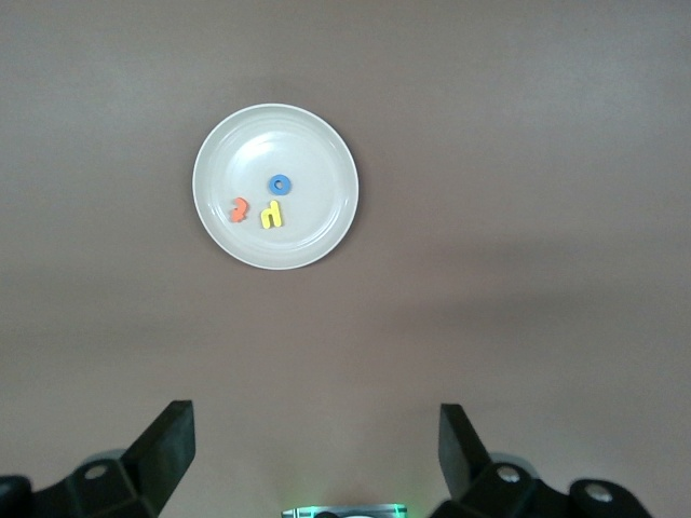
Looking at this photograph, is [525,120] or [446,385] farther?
[446,385]

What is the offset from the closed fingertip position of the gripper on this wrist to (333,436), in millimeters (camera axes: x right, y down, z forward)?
(-12, 202, 456)

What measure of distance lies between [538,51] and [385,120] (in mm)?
199

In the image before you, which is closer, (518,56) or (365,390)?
(518,56)

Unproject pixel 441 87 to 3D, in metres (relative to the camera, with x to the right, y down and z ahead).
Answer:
(0.112, -0.210, 0.504)

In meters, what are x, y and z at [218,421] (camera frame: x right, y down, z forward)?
(-0.190, 0.236, 0.609)

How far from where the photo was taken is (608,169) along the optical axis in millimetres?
534

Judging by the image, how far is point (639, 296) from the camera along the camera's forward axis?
577 mm

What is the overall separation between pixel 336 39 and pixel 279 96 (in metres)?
0.094

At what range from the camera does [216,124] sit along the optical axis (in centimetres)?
50.8

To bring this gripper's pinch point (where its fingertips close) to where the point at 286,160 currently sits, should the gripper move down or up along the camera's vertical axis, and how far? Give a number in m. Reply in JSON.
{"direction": "up", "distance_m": 0.183}

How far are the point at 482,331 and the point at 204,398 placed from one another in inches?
16.01

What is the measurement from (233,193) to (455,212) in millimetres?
283

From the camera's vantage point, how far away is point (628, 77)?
0.507 metres

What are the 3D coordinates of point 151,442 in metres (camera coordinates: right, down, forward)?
(-0.057, 0.053, 0.120)

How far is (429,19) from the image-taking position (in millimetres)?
486

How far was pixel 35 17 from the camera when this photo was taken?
18.70 inches

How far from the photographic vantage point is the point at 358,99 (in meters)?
0.505

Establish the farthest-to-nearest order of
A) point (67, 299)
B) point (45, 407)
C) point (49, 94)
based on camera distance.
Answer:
point (45, 407) > point (67, 299) > point (49, 94)

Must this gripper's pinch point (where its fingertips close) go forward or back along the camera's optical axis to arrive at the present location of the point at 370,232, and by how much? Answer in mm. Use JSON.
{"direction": "forward", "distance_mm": 381}

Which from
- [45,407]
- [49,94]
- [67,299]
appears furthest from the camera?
[45,407]

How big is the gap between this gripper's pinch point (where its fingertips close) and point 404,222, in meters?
0.403

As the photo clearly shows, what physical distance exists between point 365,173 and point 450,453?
16.98 inches

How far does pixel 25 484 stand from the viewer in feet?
0.362

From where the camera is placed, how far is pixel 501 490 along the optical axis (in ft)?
0.322

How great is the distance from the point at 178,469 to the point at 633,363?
0.666m
